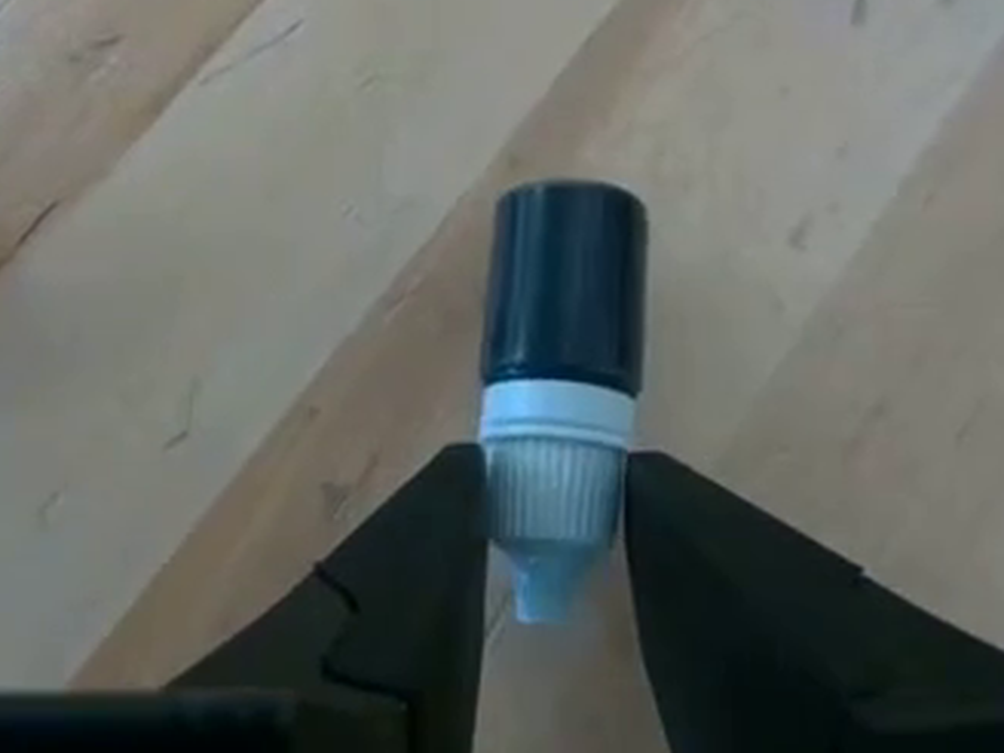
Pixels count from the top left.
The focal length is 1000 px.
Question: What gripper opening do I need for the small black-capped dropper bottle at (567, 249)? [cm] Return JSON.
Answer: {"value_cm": 1.6}

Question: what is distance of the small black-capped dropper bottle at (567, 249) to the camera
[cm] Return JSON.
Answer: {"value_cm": 10.7}

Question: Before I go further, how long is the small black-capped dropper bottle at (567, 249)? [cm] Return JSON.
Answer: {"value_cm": 4.7}

